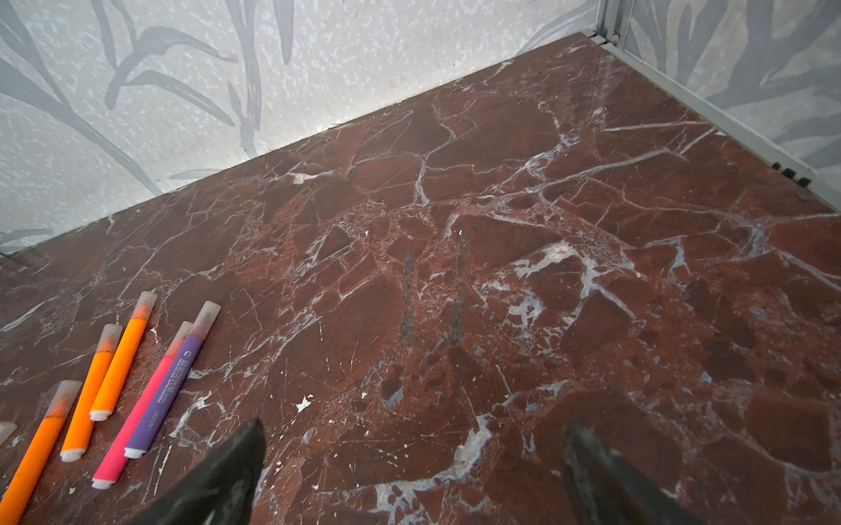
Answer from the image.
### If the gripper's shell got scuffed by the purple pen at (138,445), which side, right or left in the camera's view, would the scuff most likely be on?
left

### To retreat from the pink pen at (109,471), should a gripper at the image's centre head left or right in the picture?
right

